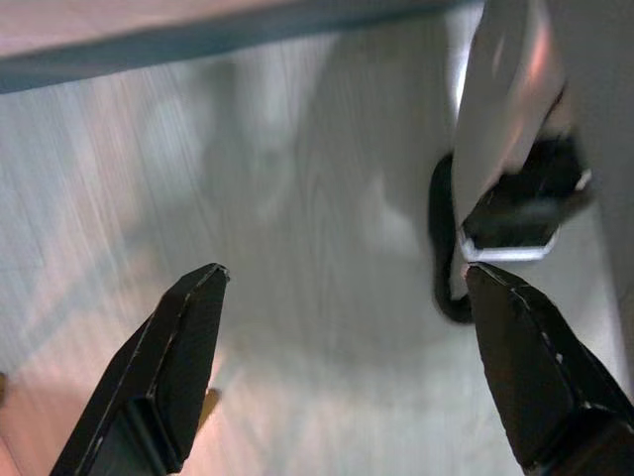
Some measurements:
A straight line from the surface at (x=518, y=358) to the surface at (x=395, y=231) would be 40 centimeters long.
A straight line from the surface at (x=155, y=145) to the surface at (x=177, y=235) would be 11 centimeters long.
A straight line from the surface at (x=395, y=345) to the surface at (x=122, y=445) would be 49 centimeters long.
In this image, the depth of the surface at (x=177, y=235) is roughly 51 centimeters.
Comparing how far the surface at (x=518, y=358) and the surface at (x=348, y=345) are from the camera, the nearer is the surface at (x=518, y=358).
